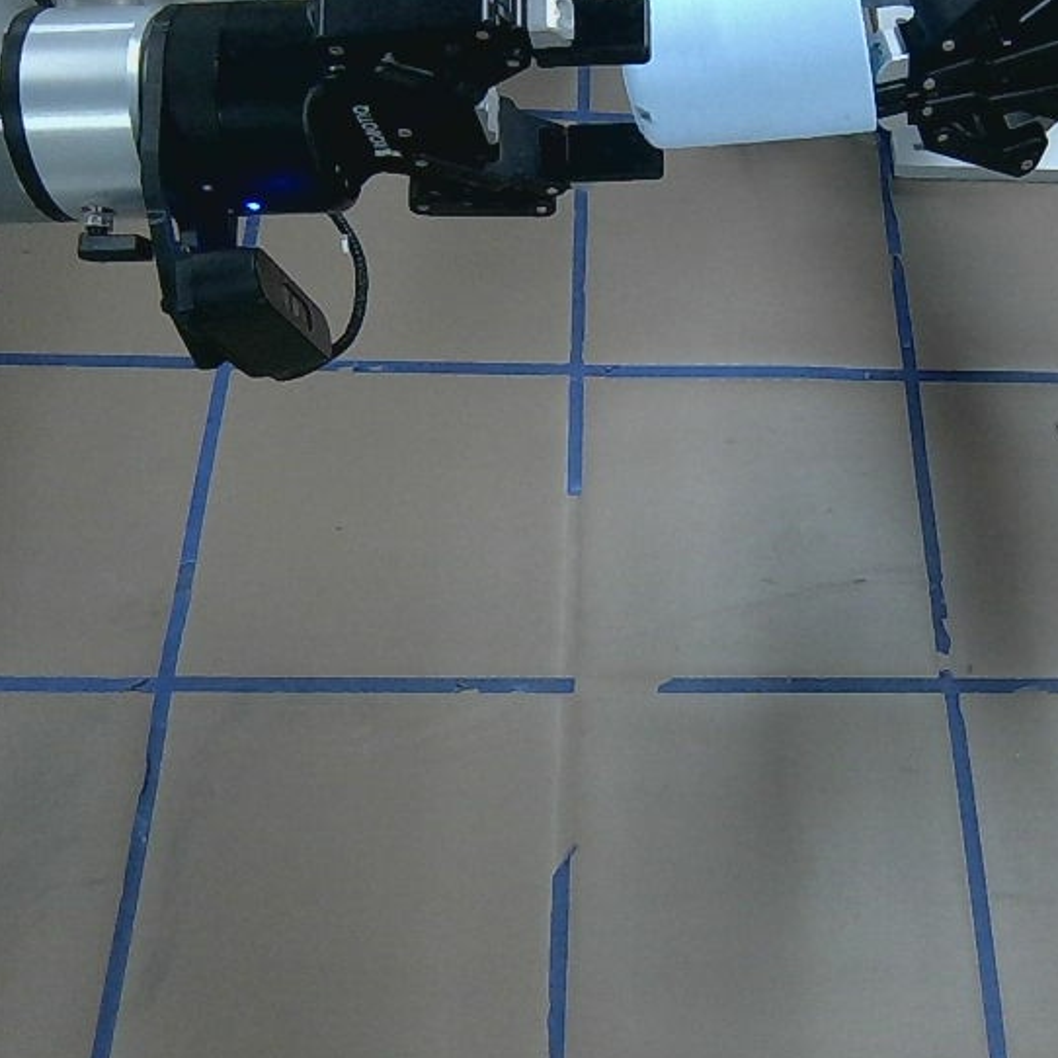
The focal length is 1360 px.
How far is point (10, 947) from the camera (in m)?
0.759
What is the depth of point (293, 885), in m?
0.786
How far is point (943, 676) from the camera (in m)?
0.866
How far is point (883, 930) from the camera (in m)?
0.790
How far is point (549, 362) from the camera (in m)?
0.977
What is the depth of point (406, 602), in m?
0.873
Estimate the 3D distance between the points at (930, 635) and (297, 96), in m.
0.558
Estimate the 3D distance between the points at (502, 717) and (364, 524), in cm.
16.7
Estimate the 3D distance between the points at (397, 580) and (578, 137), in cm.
42.6
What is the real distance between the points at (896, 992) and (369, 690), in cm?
36.1
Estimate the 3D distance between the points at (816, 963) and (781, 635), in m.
0.202
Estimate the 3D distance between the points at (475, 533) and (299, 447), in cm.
14.1
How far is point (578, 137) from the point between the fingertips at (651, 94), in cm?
5.4
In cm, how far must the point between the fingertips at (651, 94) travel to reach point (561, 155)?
5.9
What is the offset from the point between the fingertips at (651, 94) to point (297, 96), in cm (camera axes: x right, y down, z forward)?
-11.9, 1.0, -3.1
